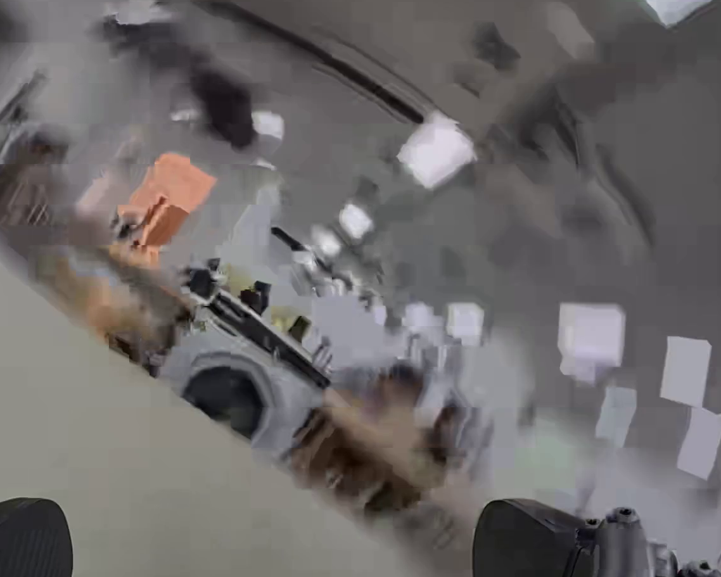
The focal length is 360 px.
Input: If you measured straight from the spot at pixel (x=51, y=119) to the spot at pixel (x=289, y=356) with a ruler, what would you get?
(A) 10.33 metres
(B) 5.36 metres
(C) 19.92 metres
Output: (B)
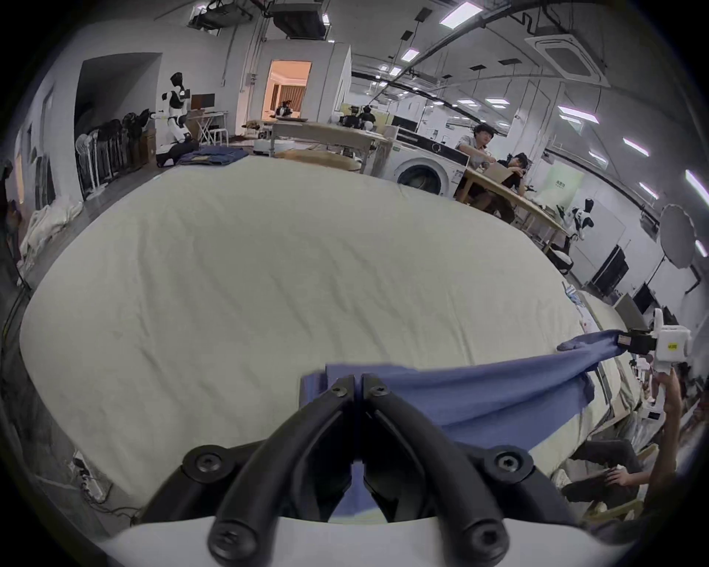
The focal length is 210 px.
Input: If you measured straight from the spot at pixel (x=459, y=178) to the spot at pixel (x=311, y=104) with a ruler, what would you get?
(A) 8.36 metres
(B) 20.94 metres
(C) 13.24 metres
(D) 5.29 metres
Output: (D)
